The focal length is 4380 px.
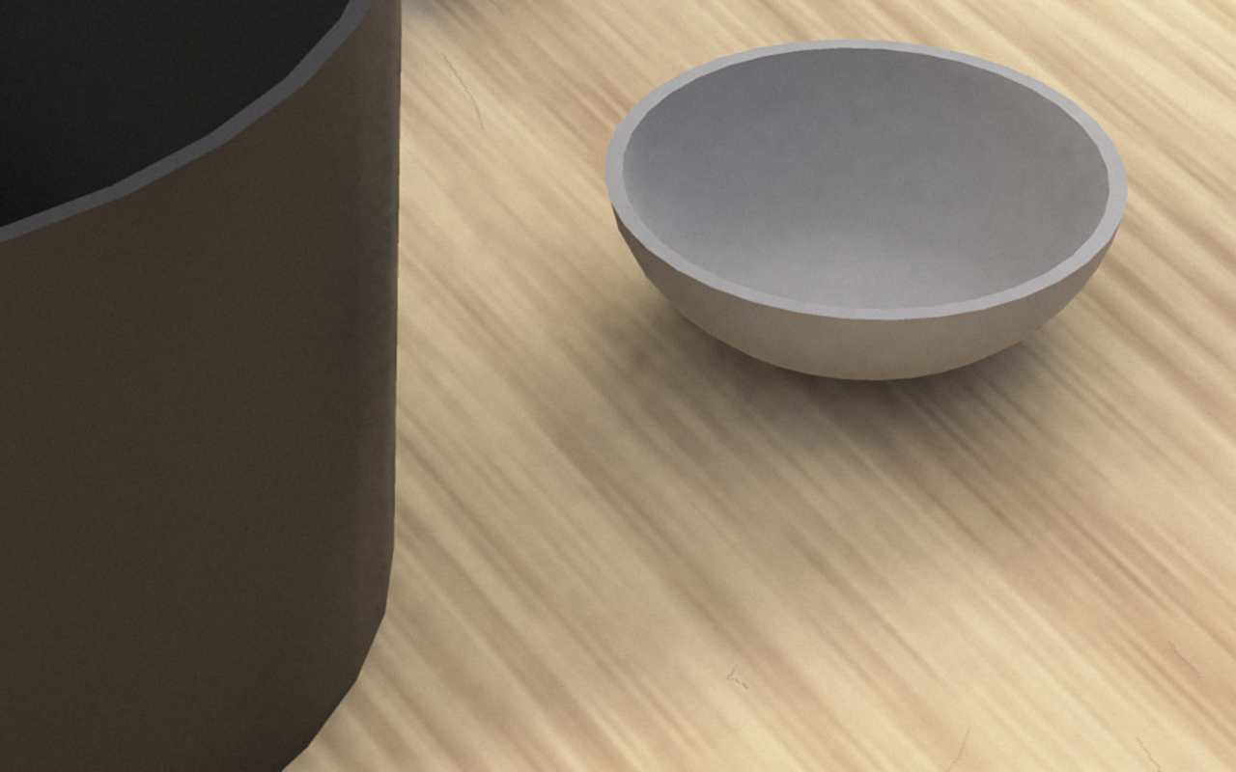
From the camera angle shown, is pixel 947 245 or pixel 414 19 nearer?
pixel 947 245

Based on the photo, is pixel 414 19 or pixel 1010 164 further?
pixel 414 19

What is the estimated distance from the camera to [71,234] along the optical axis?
55.4 centimetres

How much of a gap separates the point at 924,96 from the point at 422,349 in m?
0.101

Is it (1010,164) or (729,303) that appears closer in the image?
(729,303)

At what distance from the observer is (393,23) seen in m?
0.614

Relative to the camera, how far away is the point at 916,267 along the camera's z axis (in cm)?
74.6

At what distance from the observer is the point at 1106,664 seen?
66.5 cm

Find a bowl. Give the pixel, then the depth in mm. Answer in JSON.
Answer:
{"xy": [864, 204], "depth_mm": 760}

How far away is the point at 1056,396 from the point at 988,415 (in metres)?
0.013

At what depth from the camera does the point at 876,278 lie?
2.438 ft

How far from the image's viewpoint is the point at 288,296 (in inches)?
23.41

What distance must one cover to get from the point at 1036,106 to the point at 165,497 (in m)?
0.217

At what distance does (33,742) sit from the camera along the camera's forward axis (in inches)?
23.46

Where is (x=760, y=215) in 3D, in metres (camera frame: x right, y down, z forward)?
(0.025, -0.029, 0.756)

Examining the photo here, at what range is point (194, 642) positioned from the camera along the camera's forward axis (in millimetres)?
608

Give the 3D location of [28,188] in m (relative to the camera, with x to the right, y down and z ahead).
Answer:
(-0.101, -0.034, 0.748)

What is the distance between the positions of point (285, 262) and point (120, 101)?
5.76 inches
